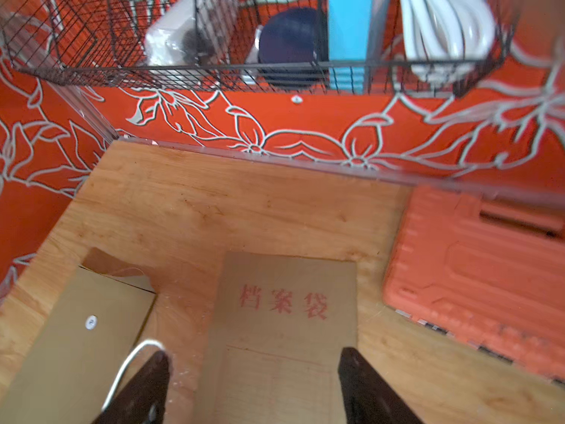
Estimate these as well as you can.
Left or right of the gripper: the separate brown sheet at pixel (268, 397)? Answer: right
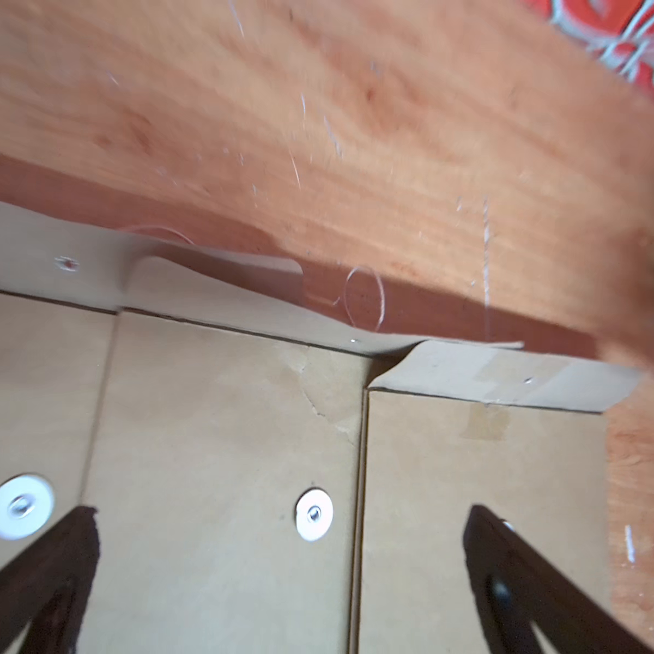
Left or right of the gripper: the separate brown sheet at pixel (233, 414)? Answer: left
